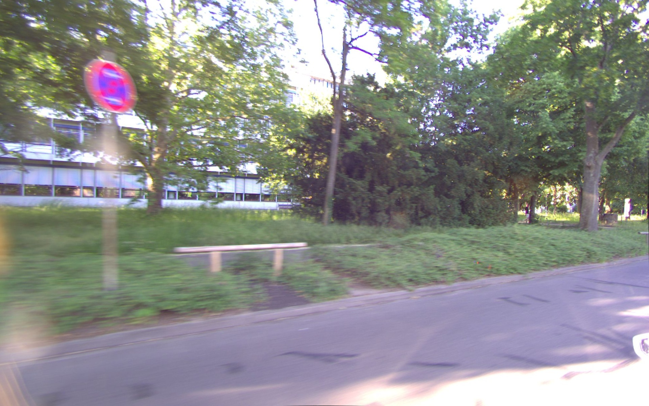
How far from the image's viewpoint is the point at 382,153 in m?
14.2

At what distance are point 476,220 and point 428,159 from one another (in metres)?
4.49

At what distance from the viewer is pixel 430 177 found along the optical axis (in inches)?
677

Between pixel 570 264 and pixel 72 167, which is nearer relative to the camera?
pixel 570 264

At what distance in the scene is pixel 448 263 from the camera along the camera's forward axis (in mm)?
7080

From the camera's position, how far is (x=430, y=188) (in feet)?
50.9

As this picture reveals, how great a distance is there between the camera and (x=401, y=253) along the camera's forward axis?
7.61 meters

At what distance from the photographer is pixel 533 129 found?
17046mm

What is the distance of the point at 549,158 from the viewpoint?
1754 centimetres

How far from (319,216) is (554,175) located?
14738 millimetres

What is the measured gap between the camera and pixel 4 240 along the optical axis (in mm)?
8420

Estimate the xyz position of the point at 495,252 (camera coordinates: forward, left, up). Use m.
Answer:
(8.10, -4.10, -1.09)

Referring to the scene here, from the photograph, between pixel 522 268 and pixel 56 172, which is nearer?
pixel 522 268

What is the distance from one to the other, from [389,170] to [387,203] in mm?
1481

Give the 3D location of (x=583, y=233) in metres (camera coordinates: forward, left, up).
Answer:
(11.27, -8.68, -0.91)

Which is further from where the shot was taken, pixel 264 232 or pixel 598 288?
pixel 264 232

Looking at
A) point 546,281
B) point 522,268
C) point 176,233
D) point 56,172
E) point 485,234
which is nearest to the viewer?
point 546,281

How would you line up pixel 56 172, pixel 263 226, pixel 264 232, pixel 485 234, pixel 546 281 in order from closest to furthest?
pixel 546 281 → pixel 485 234 → pixel 264 232 → pixel 263 226 → pixel 56 172

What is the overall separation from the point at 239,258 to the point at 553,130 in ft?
61.1

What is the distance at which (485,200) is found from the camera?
684 inches

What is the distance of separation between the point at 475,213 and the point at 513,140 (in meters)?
3.97

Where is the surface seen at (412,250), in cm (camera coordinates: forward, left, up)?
(776, -200, -102)

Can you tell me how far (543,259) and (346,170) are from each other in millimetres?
10417
